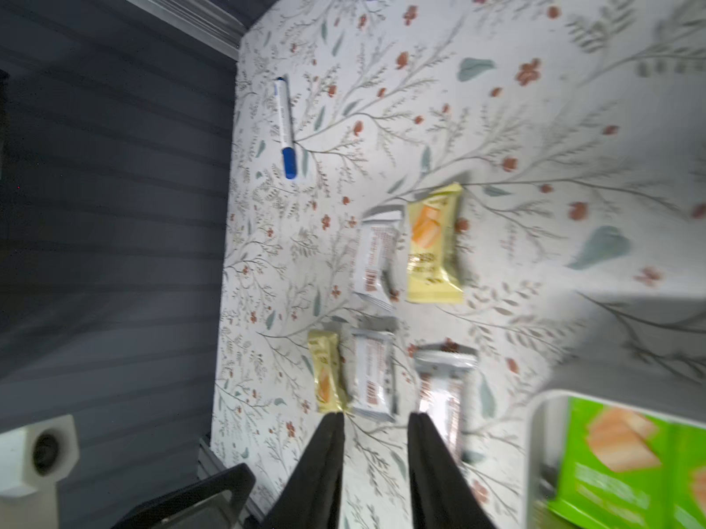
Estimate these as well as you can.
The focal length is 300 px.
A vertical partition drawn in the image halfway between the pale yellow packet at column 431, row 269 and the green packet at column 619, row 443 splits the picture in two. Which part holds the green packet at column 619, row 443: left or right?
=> right
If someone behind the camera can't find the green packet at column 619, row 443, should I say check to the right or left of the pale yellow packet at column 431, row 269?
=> right
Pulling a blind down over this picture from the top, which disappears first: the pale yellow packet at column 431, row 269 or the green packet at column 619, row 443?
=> the pale yellow packet
